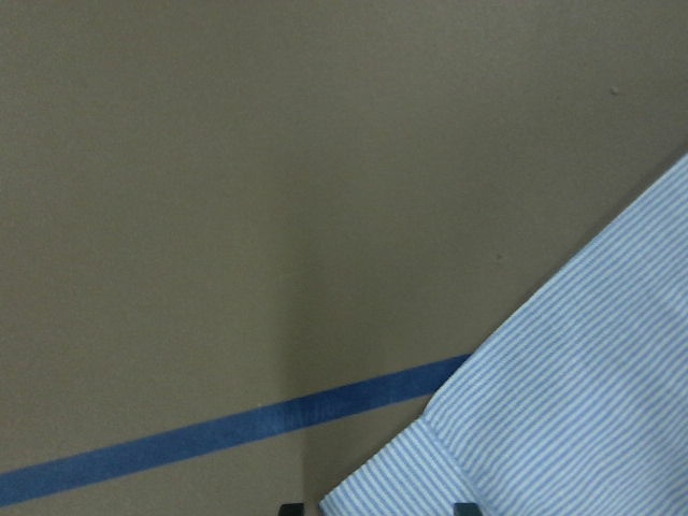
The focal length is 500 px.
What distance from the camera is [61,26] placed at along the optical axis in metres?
0.15

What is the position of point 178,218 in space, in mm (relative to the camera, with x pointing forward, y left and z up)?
(158, 52, 13)

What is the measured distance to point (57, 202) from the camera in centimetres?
15.4

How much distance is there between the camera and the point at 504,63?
0.17 meters

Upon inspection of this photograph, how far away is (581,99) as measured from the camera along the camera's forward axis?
173 mm

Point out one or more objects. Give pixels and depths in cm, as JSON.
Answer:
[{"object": "outstretched cuff", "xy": [406, 475], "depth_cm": 16.3}]

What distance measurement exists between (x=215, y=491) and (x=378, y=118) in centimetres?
13.2

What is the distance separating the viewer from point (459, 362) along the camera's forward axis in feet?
0.56

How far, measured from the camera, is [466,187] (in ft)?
0.55

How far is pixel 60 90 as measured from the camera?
0.505 ft

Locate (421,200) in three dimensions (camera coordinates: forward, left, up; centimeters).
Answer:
(16.7, -2.6, 2.0)

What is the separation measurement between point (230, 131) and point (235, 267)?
0.04 m

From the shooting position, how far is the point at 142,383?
15.7 cm

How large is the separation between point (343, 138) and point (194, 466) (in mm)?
116

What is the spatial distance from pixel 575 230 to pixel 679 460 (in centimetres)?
8.9
